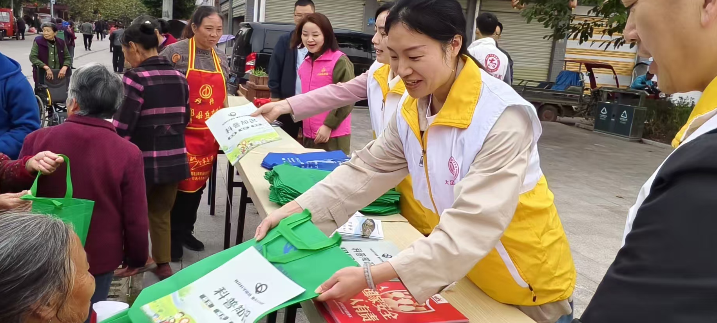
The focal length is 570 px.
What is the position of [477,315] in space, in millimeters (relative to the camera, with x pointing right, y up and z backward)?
(333, -437, -1685)

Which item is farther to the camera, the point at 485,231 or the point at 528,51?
the point at 528,51

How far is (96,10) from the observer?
201 feet

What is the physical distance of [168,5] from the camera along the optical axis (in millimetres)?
13030

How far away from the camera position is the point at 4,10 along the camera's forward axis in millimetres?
29554

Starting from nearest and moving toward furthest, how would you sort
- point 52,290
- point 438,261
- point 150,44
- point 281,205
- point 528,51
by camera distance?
point 52,290 < point 438,261 < point 281,205 < point 150,44 < point 528,51

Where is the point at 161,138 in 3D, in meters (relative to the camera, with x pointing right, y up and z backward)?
(-1.24, 0.15, -3.47)

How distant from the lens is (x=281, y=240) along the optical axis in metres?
1.69

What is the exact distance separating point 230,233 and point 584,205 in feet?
12.8

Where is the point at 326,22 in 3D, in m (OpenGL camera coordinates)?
(-0.27, 1.13, -4.55)

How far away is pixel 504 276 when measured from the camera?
1.73m

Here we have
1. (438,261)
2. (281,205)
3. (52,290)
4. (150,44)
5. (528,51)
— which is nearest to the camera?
(52,290)

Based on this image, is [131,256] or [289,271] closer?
[289,271]

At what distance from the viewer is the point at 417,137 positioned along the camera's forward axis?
192 centimetres

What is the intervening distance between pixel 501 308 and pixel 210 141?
2789 millimetres

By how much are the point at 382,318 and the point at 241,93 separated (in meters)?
5.73

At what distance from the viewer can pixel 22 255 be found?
3.67 ft

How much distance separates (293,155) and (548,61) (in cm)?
1714

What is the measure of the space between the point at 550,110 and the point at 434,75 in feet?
37.9

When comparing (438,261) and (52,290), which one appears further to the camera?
(438,261)

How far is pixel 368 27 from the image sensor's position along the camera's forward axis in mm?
16769

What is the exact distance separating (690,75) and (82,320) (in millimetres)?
1267

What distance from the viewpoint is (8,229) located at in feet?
3.74
